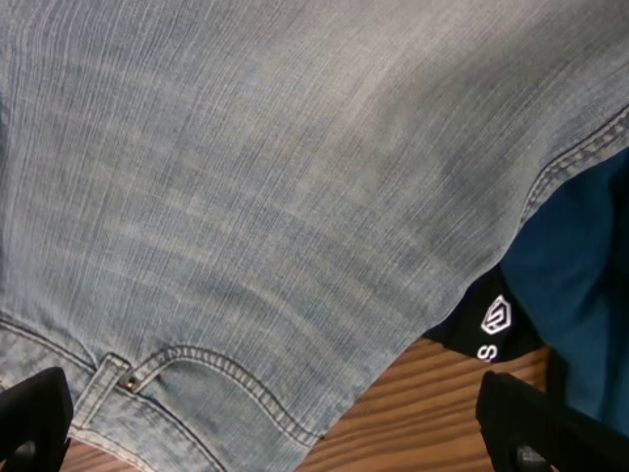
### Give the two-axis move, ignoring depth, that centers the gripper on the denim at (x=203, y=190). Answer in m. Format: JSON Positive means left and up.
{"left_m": 0.038, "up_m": 0.006}

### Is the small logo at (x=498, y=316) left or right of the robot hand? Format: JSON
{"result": "right"}

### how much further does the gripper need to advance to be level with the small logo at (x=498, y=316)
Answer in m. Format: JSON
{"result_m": 0.093}

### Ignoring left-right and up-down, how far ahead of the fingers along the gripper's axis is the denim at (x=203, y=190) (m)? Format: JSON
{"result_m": 0.120}

